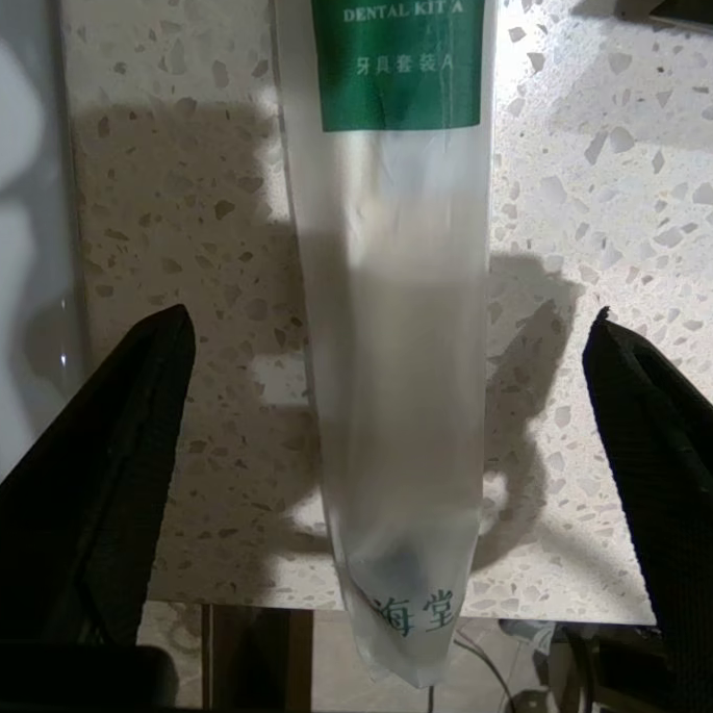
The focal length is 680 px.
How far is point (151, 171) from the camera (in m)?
0.13
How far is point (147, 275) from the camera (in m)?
0.14
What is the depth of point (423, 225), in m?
0.12
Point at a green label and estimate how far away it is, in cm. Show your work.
Location: (397, 31)
Edges: (319, 59), (481, 59)
Span in pixels = 481 − 319 = 162 px
Actual span ≈ 2.6 cm
Depth = focal length × actual span / span in pixels = 680 × 2.6 / 162 = 10.9 cm
